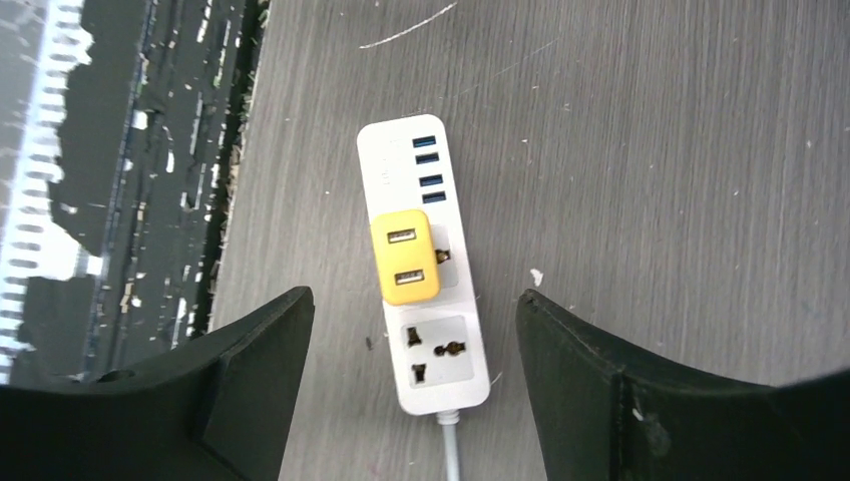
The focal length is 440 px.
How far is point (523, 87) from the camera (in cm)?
26.7
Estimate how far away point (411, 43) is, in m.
0.271
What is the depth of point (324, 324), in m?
0.260
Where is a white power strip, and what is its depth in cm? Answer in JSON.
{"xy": [402, 145], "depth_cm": 23.5}
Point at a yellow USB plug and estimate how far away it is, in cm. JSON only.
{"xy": [402, 245], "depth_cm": 18.5}
